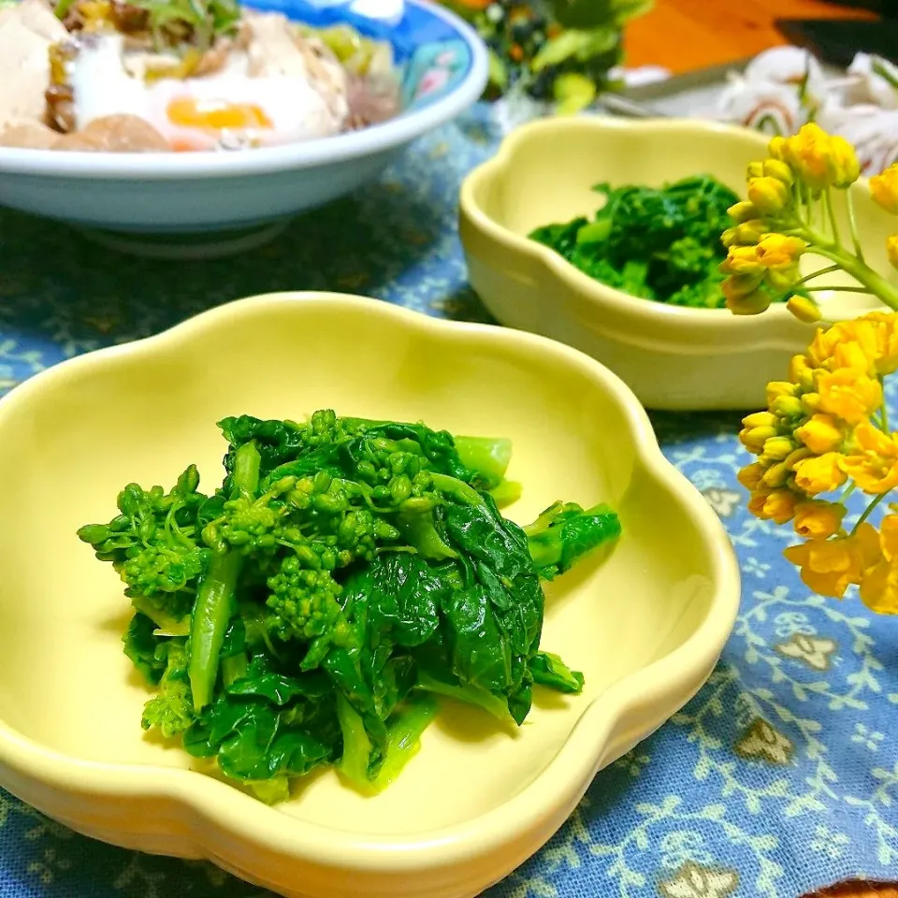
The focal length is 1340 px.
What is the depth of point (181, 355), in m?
0.294
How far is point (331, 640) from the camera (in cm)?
23.6
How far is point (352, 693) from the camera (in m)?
0.237
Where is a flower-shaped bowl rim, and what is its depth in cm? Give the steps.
Position in the image: (612, 297)
Opposite edges: (499, 149), (789, 348)
Size in the image = √((789 − 499)² + (348 − 149)²) = 352 px
Actual size ≈ 8.2 cm
Depth = focal length × actual size / size in the image = 1340 × 8.2 / 352 = 31.2 cm
